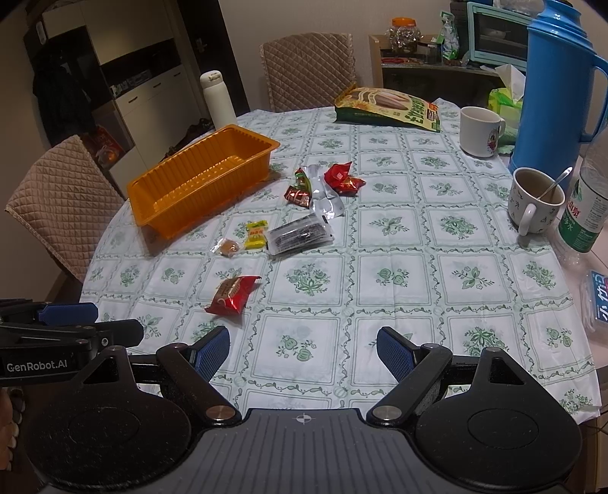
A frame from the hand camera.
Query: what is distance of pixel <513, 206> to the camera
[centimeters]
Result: Close to 31.1 centimeters.
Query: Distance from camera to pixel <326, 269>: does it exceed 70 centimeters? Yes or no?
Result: No.
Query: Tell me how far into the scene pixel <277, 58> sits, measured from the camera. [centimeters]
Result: The depth is 107.2 centimeters.
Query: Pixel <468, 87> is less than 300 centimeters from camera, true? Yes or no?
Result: Yes.
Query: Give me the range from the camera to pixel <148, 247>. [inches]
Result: Pixel <148, 247> sits about 17.7 inches away.
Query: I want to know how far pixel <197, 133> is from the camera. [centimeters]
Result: Looks like 272.6 centimeters.
